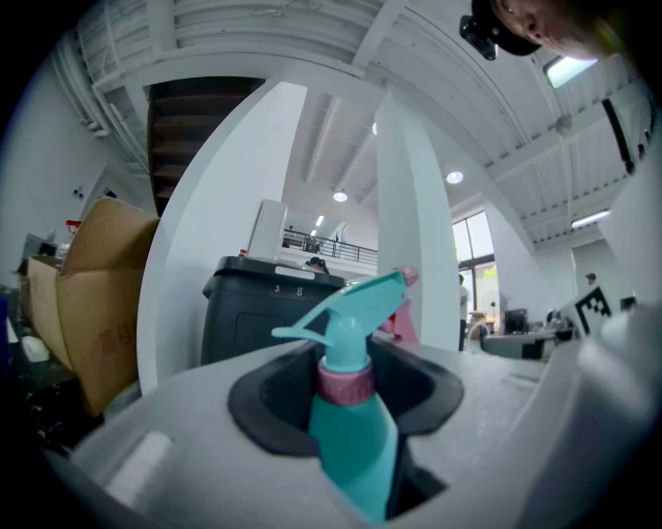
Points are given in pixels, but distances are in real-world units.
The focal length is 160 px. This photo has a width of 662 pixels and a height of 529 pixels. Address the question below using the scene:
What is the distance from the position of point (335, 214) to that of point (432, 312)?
6206 millimetres

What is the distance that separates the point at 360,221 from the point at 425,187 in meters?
6.391

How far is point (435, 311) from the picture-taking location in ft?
1.326

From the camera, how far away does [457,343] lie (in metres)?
0.410

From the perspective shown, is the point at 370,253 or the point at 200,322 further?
the point at 370,253

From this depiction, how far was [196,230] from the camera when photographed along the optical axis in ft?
1.650

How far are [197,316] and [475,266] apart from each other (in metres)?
7.000

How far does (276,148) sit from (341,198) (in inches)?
189.36

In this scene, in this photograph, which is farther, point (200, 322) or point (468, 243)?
point (468, 243)

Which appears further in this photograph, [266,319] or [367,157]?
[367,157]

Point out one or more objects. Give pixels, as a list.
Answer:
- teal spray bottle (353, 439)

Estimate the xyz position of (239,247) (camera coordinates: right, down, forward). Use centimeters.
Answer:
(-75.6, -12.3, 110.0)

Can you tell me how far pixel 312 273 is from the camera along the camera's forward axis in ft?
1.739

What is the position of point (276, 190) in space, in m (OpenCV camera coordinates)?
(-0.889, -1.082, 2.116)

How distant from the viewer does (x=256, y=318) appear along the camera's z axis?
46.2 centimetres

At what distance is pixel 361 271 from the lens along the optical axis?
5770 mm

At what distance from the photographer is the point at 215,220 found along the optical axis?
0.651 m

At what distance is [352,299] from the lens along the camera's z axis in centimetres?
8.9
